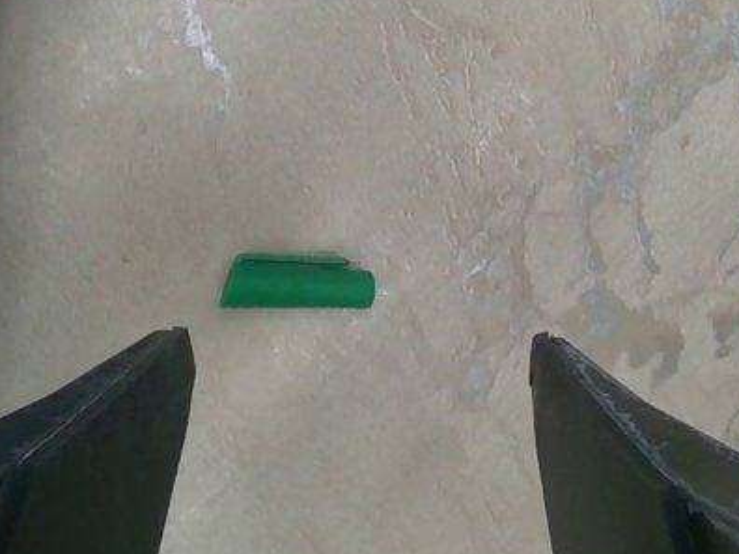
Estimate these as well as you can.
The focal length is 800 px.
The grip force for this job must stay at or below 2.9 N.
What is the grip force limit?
2.9 N
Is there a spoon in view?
No, there is no spoon in view.
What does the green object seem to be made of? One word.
Plastic
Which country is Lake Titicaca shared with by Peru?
Peru shares Lake Titicaca with Bolivia.
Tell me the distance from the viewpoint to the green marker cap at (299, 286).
221 mm.
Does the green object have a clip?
Yes, it has a thin clip along one side.
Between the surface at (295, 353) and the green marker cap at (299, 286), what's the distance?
23 mm.
